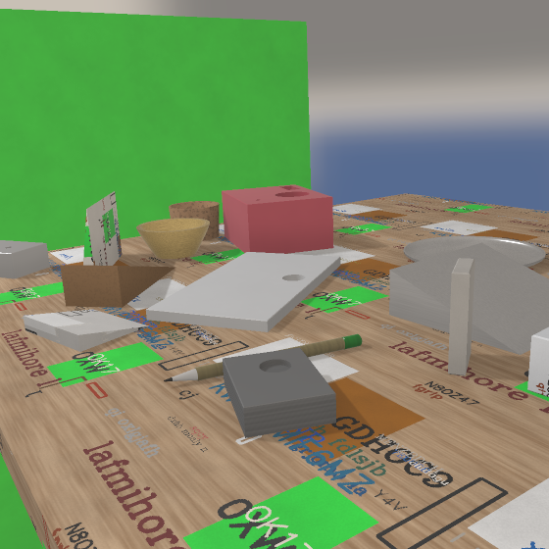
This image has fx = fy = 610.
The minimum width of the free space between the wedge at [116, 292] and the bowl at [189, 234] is 1.2 inches.
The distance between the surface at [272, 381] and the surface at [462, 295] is 4.8 inches.
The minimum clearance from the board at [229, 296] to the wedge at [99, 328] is 0.3 inches.
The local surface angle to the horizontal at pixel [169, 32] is 90°.
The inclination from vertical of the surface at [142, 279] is 0°.
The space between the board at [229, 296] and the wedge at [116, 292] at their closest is 1.5 inches.
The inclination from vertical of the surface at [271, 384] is 90°.
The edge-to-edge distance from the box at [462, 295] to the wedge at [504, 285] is 0.8 inches.
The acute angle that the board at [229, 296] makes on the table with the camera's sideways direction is 68°.
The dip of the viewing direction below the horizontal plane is 16°.
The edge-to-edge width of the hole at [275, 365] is 0.7 inches.
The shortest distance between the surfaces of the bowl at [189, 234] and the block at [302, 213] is 1.2 inches.
